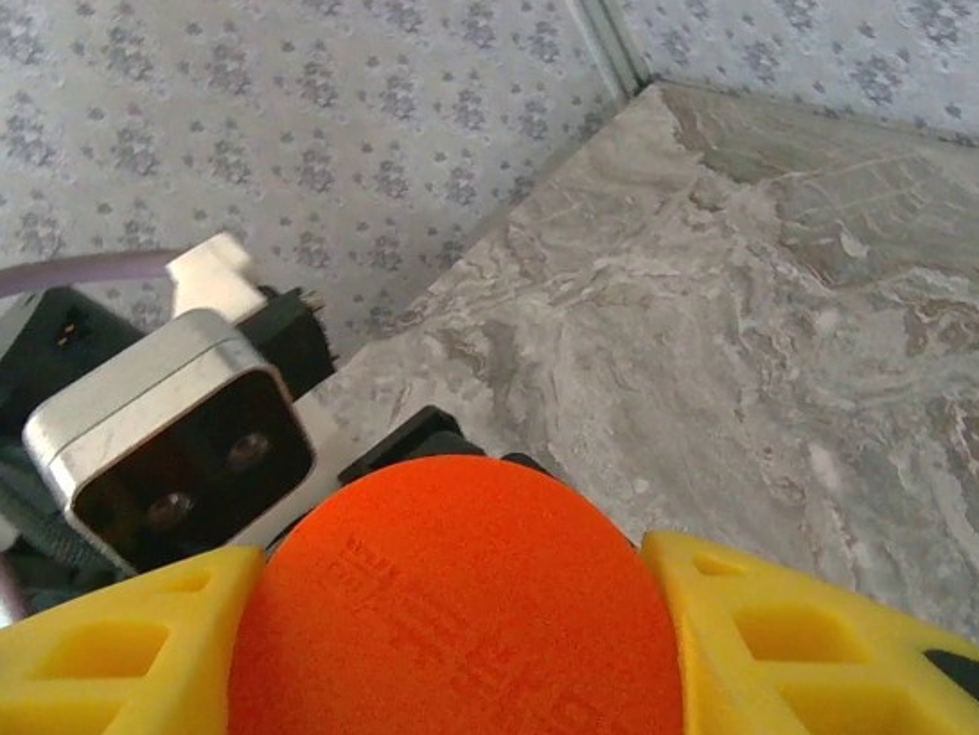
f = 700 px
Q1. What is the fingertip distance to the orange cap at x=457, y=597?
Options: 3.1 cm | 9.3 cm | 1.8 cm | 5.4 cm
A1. 1.8 cm

